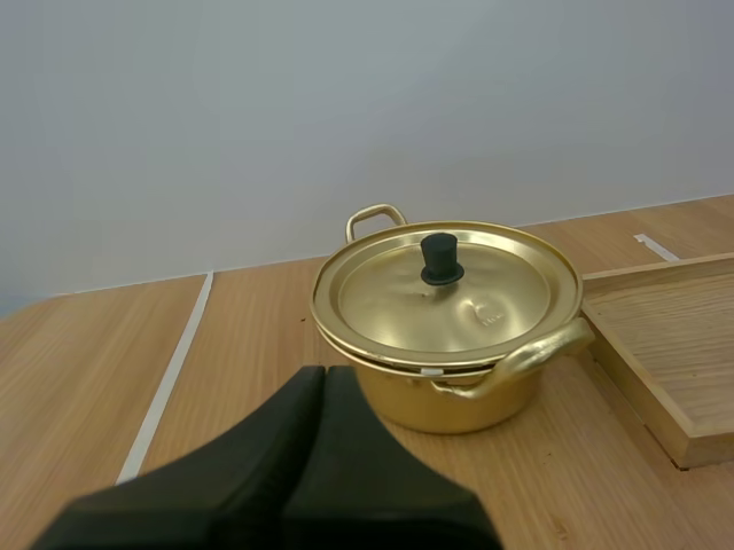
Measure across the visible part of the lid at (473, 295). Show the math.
True span ≈ 16.4 cm
Opposite edges: (313, 295), (580, 295)
Span in the image = 580 − 313 = 267 px
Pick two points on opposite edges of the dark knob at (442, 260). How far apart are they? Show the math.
True span ≈ 3.3 cm
Opposite edges: (442, 233), (442, 284)
Span in the image = 284 − 233 = 51 px
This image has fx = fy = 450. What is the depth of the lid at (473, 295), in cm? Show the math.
Depth = focal length × true span ÷ span in the image = 450 × 16.4 ÷ 267 = 27.6 cm
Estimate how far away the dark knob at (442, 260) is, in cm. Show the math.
Depth = focal length × true span ÷ span in the image = 450 × 3.3 ÷ 51 = 29.1 cm
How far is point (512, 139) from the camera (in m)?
0.452
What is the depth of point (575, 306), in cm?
25.0
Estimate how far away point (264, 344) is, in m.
0.376
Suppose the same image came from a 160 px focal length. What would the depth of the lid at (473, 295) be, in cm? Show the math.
Depth = focal length × true span ÷ span in the image = 160 × 16.4 ÷ 267 = 9.8 cm
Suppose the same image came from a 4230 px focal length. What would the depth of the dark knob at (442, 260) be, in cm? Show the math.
Depth = focal length × true span ÷ span in the image = 4230 × 3.3 ÷ 51 = 273.7 cm
